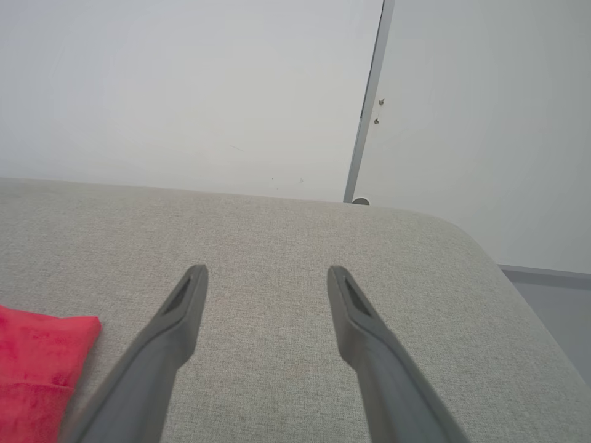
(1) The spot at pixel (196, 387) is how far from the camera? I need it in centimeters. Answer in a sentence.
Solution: From where the picture was taken, the spot at pixel (196, 387) is about 21.3 centimeters away.
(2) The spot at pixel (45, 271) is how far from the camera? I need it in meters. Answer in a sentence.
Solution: Seen from the camera, the spot at pixel (45, 271) lies at a depth of 0.279 meters.
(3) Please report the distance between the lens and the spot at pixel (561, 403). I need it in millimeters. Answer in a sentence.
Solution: The depth of the spot at pixel (561, 403) is 244 millimeters.
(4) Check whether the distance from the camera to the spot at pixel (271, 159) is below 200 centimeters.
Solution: Yes
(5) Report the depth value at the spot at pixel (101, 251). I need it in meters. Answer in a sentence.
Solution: In camera coordinates, the spot at pixel (101, 251) has a depth of 0.311 meters.
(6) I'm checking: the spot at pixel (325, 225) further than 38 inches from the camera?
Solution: No
